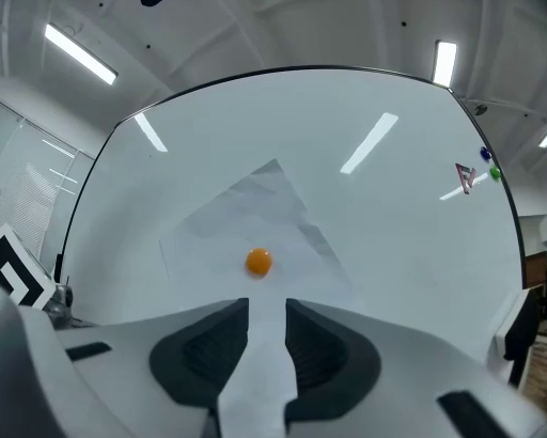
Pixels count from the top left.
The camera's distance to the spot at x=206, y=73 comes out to 179.4 cm.
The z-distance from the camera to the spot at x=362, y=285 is 16.1 cm.
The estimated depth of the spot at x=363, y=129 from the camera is 23.2 cm.
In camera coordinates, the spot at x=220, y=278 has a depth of 18.8 cm.
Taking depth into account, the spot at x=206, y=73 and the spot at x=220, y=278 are 291.2 cm apart.
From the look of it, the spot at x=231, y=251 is 19.8 cm from the camera.
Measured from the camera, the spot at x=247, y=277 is 18.4 cm away.
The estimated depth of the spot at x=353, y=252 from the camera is 17.5 cm.
